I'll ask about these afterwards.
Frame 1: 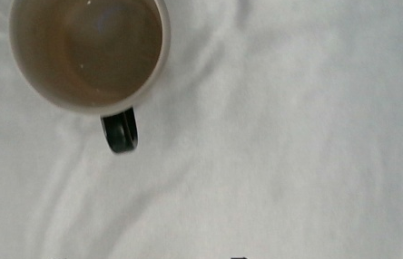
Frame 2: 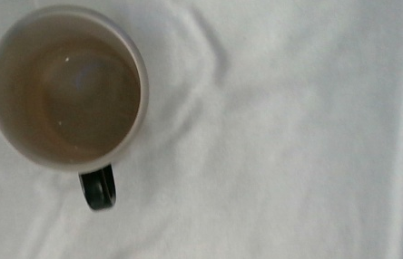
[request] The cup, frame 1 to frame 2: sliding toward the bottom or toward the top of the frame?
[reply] Toward the bottom
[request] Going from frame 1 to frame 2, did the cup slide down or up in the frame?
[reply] Down
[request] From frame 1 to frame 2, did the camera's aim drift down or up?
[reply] Up
